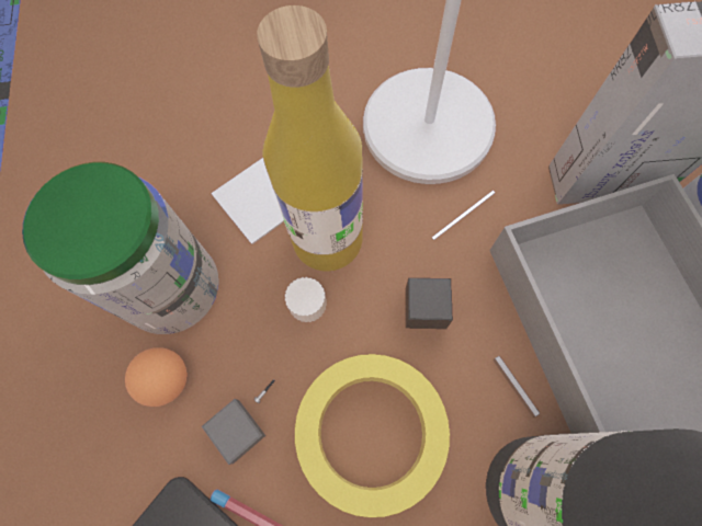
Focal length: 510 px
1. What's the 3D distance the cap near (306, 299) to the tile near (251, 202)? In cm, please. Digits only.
11.0
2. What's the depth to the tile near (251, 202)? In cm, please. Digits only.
44.6
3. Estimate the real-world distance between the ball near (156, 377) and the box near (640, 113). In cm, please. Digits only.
36.6
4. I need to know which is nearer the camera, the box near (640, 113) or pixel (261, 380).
box near (640, 113)
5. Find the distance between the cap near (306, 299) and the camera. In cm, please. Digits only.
39.6
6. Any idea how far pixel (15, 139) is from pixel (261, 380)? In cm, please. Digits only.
33.0
